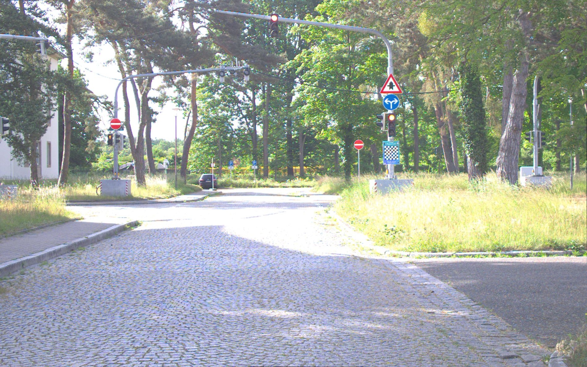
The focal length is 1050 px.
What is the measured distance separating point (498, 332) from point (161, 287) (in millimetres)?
5027

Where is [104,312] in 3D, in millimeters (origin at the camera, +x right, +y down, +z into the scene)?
(-2000, 1406, 11214)

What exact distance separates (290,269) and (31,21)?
38981 millimetres

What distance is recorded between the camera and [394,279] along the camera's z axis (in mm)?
14770

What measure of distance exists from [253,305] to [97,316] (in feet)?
5.68

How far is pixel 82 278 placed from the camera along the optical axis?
14.9 metres

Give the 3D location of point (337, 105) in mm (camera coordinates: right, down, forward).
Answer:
(3026, -4869, 69448)

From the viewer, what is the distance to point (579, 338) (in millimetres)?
9659

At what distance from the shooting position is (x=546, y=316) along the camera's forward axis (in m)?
10.9

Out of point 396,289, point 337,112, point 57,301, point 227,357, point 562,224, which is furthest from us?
point 337,112

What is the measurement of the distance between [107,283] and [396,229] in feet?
27.4

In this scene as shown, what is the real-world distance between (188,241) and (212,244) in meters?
1.29

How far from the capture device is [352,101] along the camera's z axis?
65.4m

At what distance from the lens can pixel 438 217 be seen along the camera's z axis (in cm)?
2224

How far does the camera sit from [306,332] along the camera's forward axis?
9787mm

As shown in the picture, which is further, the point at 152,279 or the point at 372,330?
the point at 152,279

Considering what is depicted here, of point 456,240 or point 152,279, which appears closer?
point 152,279

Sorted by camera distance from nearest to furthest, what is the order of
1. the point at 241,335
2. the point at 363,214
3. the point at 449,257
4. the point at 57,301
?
the point at 241,335, the point at 57,301, the point at 449,257, the point at 363,214

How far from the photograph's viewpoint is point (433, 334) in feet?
32.8

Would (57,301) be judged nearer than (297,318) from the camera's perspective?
No

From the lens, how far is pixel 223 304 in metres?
11.7

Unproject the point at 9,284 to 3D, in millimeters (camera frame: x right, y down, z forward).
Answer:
(-3942, 1454, 14632)

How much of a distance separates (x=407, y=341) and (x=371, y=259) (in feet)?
28.4
